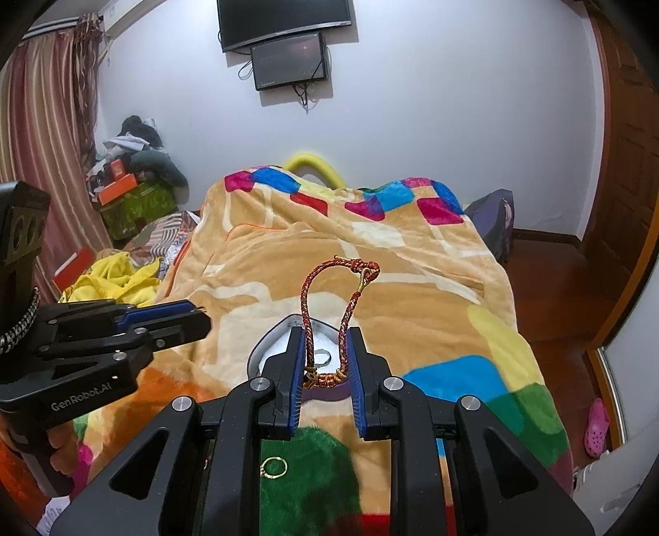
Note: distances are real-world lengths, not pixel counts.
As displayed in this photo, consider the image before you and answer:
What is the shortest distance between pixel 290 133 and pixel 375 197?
88.4 centimetres

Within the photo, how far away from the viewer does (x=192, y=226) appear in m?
0.959

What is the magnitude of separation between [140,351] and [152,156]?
1773 mm

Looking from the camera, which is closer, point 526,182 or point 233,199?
point 233,199

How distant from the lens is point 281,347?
249 mm

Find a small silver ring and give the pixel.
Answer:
(322, 357)

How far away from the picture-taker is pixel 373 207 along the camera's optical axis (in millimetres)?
710

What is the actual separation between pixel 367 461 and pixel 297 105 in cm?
150.5

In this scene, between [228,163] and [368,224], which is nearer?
[368,224]

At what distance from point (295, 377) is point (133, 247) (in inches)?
51.09

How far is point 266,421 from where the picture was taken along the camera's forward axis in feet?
0.216

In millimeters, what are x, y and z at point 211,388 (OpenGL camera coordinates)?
(-111, -117, -222)

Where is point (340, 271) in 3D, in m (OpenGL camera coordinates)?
(0.025, 0.002, -0.340)

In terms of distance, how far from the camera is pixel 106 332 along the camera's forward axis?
12.0cm

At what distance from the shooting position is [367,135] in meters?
1.243

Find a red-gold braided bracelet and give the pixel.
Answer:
(330, 297)

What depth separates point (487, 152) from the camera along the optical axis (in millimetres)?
1123

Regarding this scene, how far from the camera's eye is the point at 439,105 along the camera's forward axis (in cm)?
104.4

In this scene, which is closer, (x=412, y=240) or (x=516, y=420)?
(x=516, y=420)
